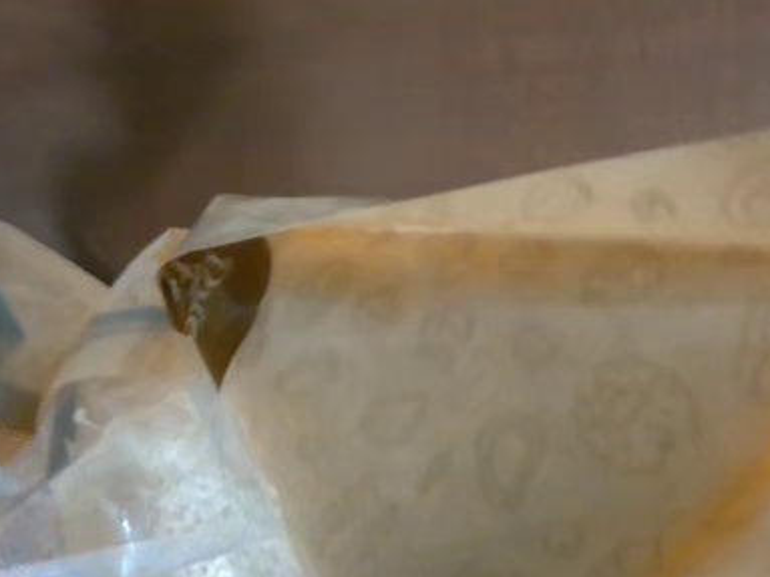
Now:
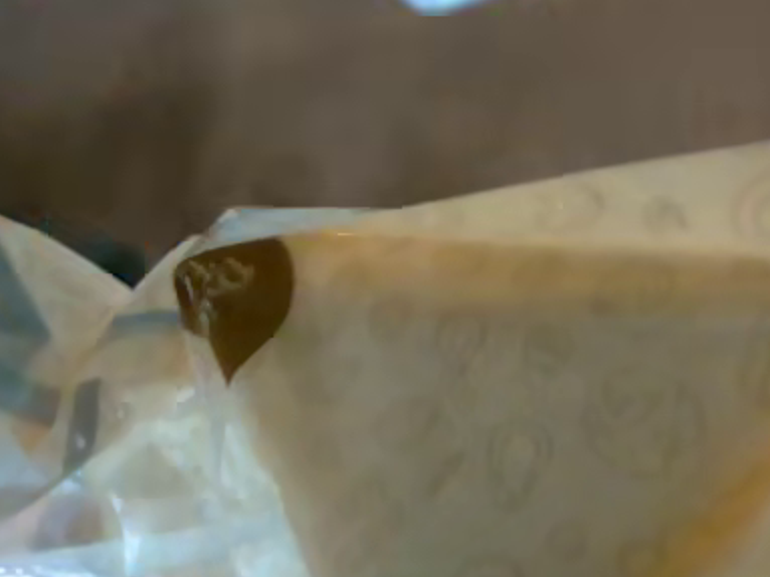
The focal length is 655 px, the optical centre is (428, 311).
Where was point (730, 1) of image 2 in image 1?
out of view
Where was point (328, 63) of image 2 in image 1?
out of view
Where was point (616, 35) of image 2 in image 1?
out of view
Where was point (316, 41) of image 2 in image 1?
out of view
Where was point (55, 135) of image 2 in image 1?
out of view
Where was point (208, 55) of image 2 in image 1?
out of view
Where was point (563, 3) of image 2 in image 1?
out of view
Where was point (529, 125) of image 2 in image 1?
out of view
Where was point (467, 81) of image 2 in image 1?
out of view
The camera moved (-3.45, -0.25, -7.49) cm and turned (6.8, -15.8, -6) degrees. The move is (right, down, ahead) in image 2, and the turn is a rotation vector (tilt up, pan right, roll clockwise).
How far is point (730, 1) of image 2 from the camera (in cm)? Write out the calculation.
Match in image 1: out of view, so can't triangulate
Depth by eye ≈ 32.0 cm
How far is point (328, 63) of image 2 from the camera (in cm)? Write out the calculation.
Match in image 1: out of view, so can't triangulate
Depth by eye ≈ 44.9 cm
